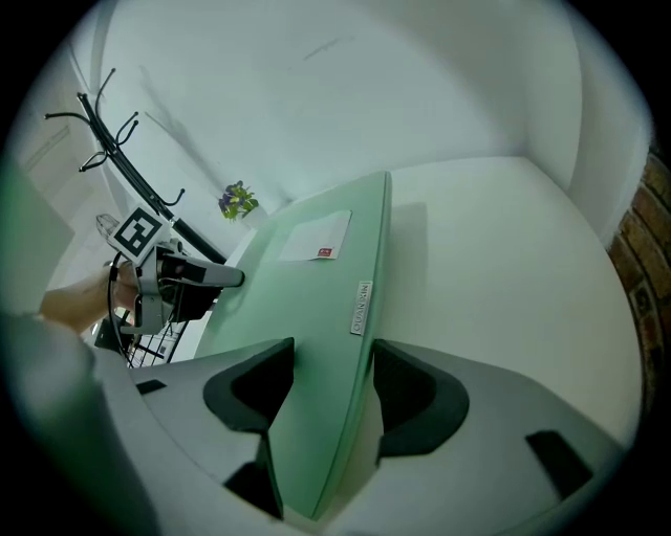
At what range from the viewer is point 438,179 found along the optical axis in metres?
0.231

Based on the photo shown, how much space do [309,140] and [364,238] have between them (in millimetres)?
360

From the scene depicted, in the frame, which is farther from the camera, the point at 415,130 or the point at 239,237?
the point at 239,237

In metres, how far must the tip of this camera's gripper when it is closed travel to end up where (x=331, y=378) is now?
0.028

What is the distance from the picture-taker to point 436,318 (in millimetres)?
120

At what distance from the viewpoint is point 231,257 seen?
1.469 feet

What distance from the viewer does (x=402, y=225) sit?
205mm

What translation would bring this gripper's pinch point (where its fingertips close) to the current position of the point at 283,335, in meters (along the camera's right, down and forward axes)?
(-0.031, 0.000, 0.003)

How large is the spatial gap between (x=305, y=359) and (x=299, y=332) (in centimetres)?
1.9

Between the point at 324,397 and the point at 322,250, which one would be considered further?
the point at 322,250

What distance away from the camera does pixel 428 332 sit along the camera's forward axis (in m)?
0.117

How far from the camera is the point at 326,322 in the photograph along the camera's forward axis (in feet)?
0.334

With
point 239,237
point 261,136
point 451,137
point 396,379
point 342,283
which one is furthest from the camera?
point 239,237

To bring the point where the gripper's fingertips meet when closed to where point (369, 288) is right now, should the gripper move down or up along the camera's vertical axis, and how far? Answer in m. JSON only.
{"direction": "up", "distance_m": 0.038}

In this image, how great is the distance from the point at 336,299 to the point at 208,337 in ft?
0.525

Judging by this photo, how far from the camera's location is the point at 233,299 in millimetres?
149

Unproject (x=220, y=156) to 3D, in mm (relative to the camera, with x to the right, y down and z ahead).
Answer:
(-387, -369, 406)

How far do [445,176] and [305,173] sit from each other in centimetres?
34.2

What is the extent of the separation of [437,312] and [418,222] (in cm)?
12.4

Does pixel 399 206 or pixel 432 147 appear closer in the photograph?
pixel 399 206

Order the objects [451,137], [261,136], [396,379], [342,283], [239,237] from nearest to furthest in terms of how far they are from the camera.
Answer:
[396,379] < [342,283] < [451,137] < [261,136] < [239,237]

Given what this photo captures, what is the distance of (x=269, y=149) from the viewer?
363 mm

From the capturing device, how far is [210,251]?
550 mm

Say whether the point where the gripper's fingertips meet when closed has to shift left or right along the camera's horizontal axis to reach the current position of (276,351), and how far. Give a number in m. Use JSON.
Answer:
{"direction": "left", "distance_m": 0.024}

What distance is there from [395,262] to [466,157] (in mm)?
315

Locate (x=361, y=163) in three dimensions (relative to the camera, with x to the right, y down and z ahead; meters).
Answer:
(0.064, -0.244, 0.341)

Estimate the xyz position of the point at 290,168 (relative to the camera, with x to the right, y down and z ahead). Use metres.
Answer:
(-0.123, -0.274, 0.399)
